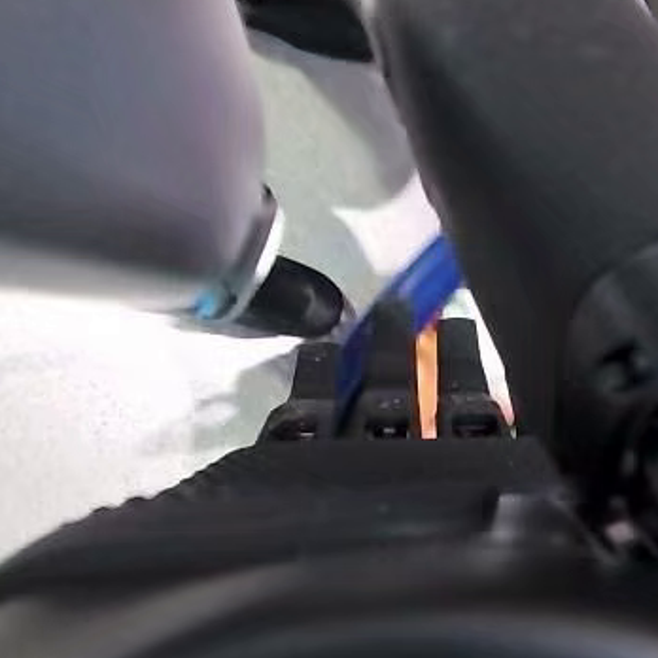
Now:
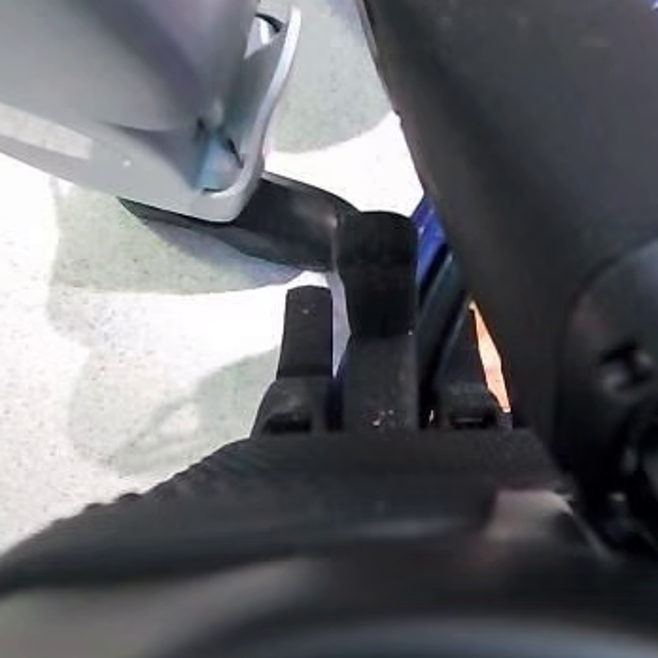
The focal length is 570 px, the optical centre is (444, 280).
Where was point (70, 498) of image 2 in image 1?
hidden
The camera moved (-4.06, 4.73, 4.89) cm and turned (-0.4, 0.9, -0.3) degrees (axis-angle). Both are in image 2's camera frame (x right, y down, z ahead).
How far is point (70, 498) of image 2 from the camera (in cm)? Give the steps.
Same point in image 1: hidden, so can't triangulate
Estimated depth ~ 41.3 cm
